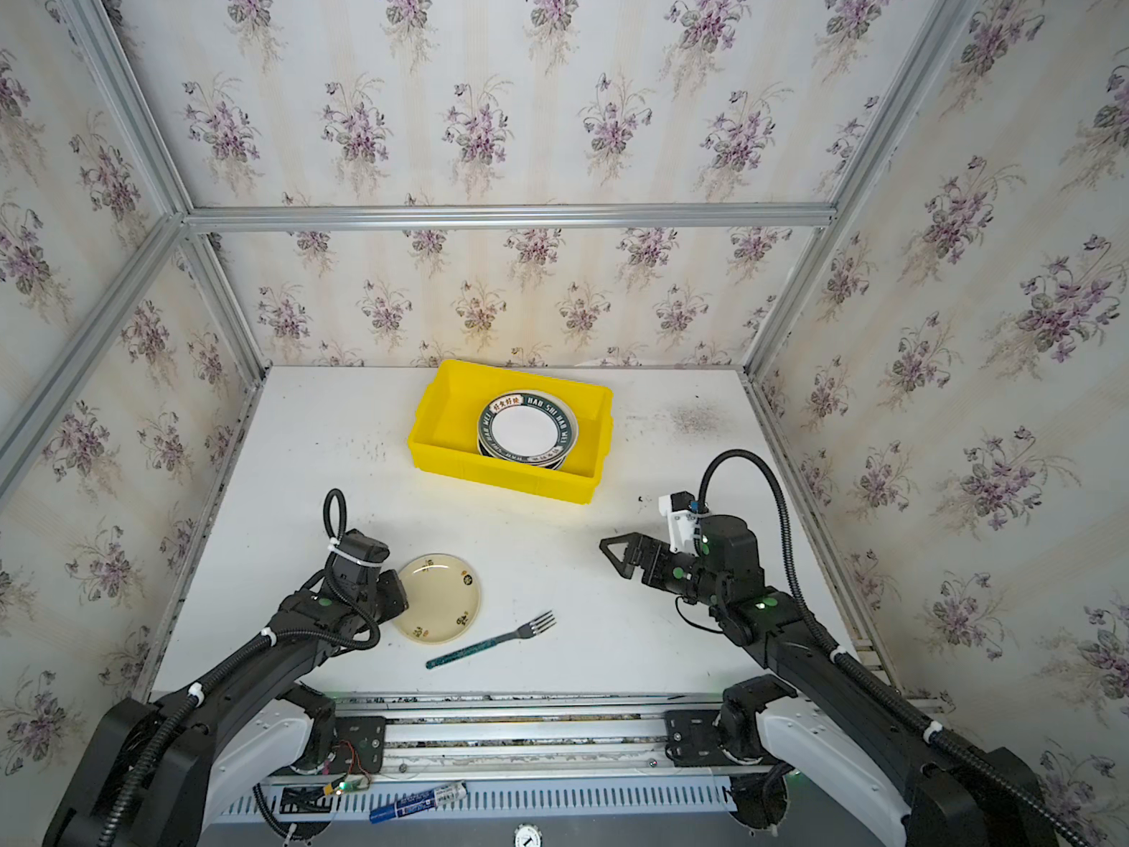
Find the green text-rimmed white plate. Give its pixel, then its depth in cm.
(540, 429), 105.1 cm
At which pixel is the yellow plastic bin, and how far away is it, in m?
(443, 439), 1.119 m
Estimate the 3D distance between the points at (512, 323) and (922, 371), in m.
0.754
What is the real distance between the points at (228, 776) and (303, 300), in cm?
91.0
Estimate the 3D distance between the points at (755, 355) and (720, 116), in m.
0.561
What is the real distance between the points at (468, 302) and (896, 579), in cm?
95.3
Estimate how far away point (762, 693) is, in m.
0.666
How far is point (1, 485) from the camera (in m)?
0.574
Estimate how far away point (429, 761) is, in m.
0.732
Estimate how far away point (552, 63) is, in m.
0.845
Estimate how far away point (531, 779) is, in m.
0.722
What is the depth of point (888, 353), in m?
0.896
